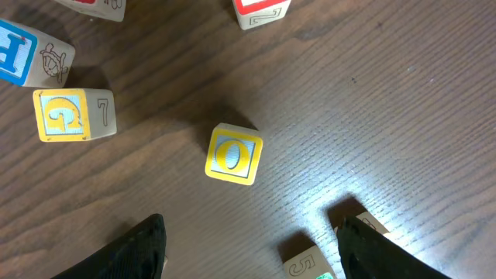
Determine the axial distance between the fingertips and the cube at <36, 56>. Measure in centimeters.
about 7.4 cm
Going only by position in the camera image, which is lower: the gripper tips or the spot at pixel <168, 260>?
the spot at pixel <168, 260>
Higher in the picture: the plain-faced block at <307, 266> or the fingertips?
the fingertips
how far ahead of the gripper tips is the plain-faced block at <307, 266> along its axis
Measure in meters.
about 0.046 m
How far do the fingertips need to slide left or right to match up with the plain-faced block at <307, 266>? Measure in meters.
right by 0.041 m
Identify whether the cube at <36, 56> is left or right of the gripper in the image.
left
